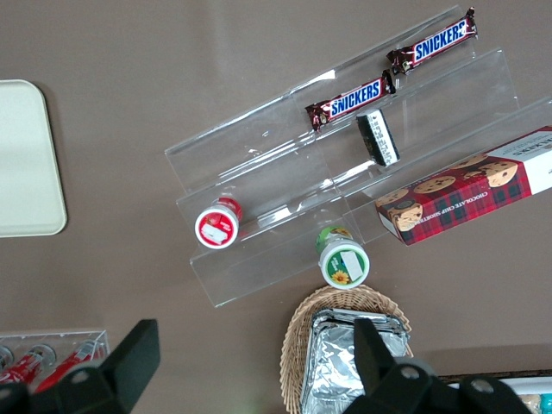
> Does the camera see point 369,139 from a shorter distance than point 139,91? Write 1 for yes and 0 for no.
1
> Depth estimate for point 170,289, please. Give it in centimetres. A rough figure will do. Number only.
62
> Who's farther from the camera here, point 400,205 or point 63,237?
point 63,237
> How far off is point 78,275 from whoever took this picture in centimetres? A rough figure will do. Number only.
61
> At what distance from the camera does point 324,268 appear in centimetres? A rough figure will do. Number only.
37
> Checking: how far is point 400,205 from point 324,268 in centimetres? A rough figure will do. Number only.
11
